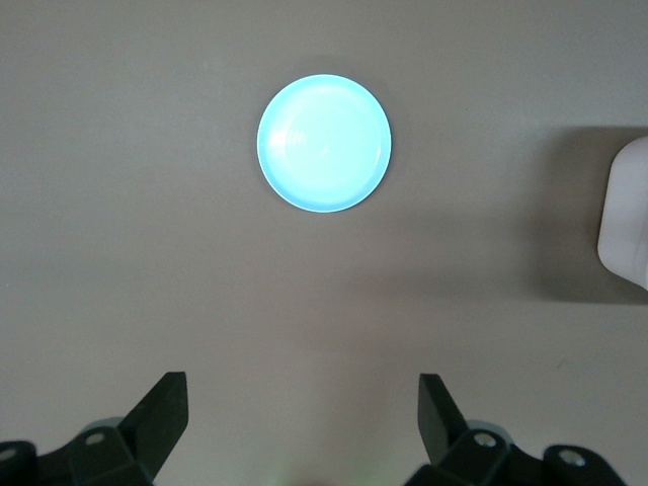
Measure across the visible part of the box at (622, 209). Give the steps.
Actual size ≈ 17.5 cm
Edges: (622, 149), (622, 277)
Apparent size = 277 − 149 = 128 px
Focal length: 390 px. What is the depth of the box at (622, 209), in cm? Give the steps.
Depth = focal length × actual size ÷ apparent size = 390 × 17.5 ÷ 128 = 53.3 cm
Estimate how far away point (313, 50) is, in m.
0.535
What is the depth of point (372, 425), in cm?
64.5
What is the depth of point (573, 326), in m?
0.602
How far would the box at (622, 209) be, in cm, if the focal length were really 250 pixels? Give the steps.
Depth = focal length × actual size ÷ apparent size = 250 × 17.5 ÷ 128 = 34.2 cm
